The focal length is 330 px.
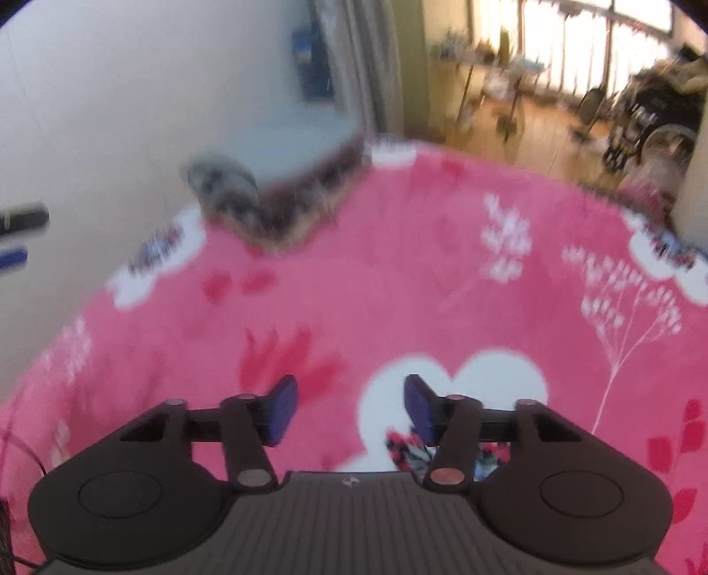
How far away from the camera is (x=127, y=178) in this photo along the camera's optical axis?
37.45 inches

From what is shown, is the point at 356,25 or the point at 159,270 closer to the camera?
the point at 159,270

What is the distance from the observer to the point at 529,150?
59.66 inches

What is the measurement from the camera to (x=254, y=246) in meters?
0.464

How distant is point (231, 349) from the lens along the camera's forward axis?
35.8 centimetres

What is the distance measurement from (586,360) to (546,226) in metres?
0.217

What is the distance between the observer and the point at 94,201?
0.878 m

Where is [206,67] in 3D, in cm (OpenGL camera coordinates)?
(-58.4, 93.0, -95.7)

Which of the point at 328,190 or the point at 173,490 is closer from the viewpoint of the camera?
the point at 173,490

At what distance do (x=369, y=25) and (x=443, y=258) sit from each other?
130.0 centimetres

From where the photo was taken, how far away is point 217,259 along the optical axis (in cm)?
46.2

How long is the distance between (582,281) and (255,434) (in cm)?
42.0

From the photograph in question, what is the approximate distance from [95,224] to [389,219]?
1125 mm

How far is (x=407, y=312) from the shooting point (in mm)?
360

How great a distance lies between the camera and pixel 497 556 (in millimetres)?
35

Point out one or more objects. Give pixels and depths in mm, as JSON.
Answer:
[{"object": "blanket", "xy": [398, 310], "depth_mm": 364}]

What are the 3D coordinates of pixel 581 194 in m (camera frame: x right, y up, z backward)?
(0.392, 0.187, -0.445)
